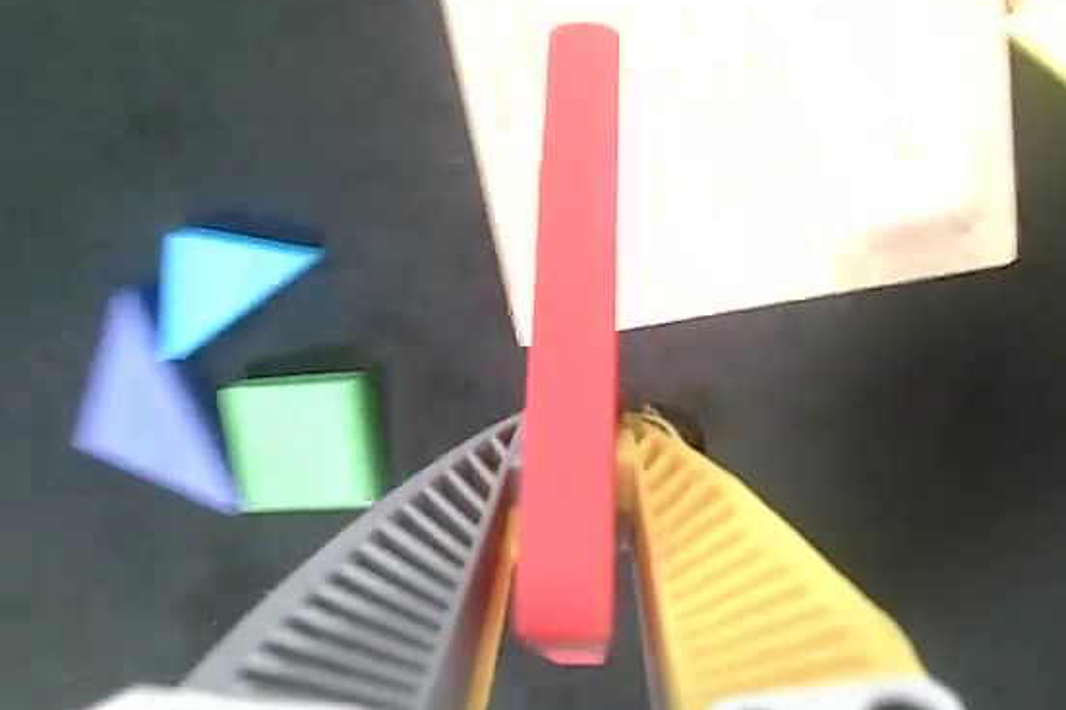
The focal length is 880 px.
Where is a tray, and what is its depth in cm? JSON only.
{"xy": [774, 64], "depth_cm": 19.6}
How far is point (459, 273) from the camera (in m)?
0.223
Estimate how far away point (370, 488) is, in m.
0.231
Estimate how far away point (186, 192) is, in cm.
21.6
